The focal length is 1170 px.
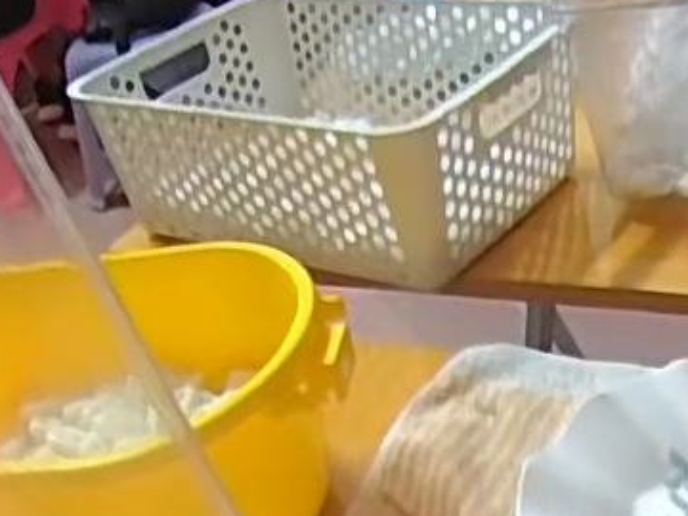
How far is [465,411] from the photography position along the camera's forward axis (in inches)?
22.33

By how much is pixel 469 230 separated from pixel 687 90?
202 millimetres

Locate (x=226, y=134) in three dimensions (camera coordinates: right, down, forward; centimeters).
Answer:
(-7.0, -7.4, 70.9)

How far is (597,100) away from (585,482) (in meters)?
0.337

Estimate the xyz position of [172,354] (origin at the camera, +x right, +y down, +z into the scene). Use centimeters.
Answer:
(-8.2, 4.6, 56.9)

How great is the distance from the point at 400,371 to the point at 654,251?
167mm

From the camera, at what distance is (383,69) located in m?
0.859

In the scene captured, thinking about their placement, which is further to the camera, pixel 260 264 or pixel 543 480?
pixel 260 264

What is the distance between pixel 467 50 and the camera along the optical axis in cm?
81.0

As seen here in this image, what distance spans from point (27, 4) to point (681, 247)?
183.8cm

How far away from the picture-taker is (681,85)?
30.66 inches

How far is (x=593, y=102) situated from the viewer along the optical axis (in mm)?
742

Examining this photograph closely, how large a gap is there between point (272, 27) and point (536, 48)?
0.284m

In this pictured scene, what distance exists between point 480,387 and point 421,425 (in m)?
0.041

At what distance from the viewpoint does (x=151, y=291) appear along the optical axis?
55.8 centimetres

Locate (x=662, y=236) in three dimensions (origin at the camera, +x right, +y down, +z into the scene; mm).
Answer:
(187, -13, 685)

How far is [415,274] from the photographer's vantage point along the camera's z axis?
2.254ft

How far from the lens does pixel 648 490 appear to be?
483mm

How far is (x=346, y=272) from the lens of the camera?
72.2 centimetres

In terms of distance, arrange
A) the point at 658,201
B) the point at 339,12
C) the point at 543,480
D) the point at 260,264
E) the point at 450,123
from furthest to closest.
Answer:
the point at 339,12 > the point at 658,201 > the point at 450,123 > the point at 260,264 > the point at 543,480

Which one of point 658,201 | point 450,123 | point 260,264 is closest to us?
point 260,264

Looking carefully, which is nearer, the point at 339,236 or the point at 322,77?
the point at 339,236

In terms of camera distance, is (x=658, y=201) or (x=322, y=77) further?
(x=322, y=77)
